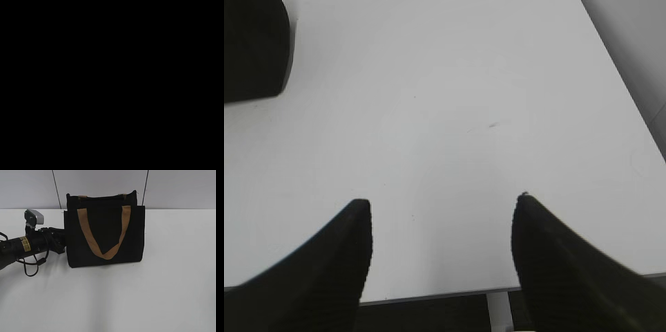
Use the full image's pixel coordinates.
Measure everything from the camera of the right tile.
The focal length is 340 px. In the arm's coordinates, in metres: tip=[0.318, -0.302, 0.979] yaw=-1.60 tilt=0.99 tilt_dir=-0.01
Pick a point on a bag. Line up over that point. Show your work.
Bag: pixel (252, 48)
Going straight down, the gripper lands at: (449, 297)
Error right in the image ≈ -0.175 m
Error up in the image ≈ 0.211 m
Image right, in the arm's axes = (cos(yaw), sin(yaw)) = (cos(-1.60), sin(-1.60)) = (-0.029, -1.000)
Image up, in the arm's axes = (-sin(yaw), cos(yaw)) = (1.000, -0.029)
Move = error right * image right + error up * image up = -0.175 * (-0.029, -1.000) + 0.211 * (1.000, -0.029) = (0.216, 0.169) m
Target = tip + move = (0.318, -0.302) + (0.216, 0.169) = (0.534, -0.133) m
Distance to move = sqrt(0.216^2 + 0.169^2) = 0.274 m
Already lined up (within 0.02 m)? 0.274 >= 0.02, so no
